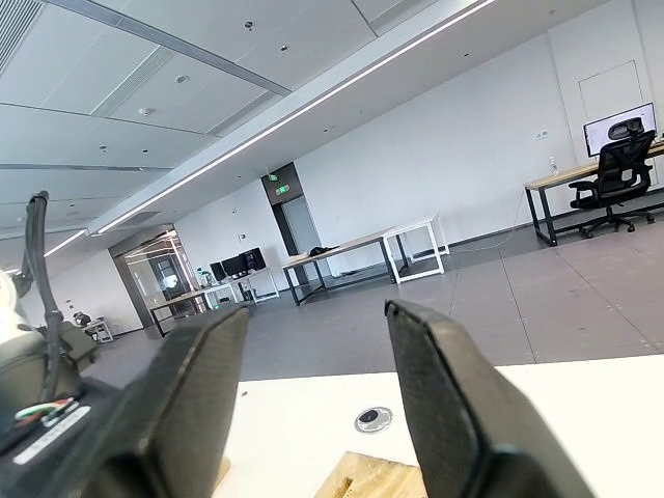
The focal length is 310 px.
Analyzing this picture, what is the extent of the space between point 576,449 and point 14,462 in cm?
41.4

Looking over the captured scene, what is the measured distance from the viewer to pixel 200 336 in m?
0.071

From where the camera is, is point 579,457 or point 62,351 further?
point 579,457

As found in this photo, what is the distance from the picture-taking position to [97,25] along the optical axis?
1734 mm

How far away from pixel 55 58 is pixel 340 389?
2.551 meters

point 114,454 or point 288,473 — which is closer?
point 114,454

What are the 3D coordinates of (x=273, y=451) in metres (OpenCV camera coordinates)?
(-0.077, 0.253, 0.438)

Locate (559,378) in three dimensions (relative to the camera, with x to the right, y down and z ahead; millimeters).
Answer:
(280, 131, 381)

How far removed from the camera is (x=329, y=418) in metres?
0.463

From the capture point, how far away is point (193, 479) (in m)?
0.064

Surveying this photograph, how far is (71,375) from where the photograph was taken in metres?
0.188

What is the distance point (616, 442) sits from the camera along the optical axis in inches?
11.09

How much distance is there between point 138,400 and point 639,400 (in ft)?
1.459

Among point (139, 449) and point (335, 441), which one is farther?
point (335, 441)

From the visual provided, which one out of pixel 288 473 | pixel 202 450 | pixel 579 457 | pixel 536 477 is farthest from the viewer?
pixel 288 473

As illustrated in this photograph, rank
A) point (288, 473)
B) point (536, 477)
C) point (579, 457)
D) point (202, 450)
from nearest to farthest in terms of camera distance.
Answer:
point (536, 477), point (202, 450), point (579, 457), point (288, 473)

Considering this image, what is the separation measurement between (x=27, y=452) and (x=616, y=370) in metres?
0.522

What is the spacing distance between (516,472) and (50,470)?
0.184m

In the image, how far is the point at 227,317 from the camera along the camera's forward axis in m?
0.082

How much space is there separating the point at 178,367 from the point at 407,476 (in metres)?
0.322

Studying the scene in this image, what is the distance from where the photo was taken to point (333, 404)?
0.494 m

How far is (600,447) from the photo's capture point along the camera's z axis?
28.3 centimetres

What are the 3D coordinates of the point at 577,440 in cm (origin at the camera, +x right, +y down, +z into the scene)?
(23.8, 16.3, 29.9)
